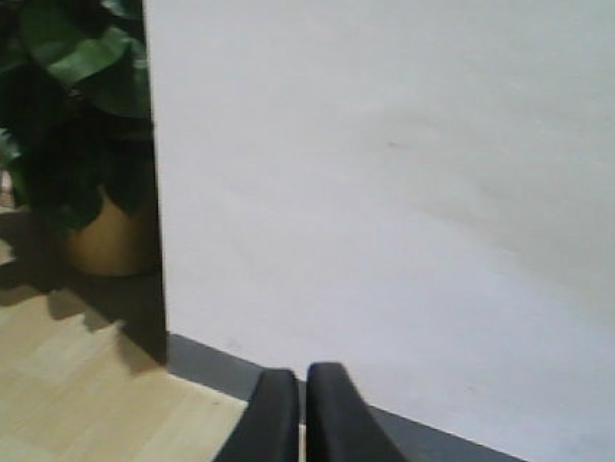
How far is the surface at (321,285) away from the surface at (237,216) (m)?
Roughly 0.191 m.
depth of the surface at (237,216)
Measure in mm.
I'd say 1247 mm.
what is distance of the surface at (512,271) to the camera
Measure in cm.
Around 107.3 cm.
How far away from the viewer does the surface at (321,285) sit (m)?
About 1.240 m.
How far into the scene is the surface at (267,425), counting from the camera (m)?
I'd say 0.095 m.
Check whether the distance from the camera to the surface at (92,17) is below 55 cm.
Nope
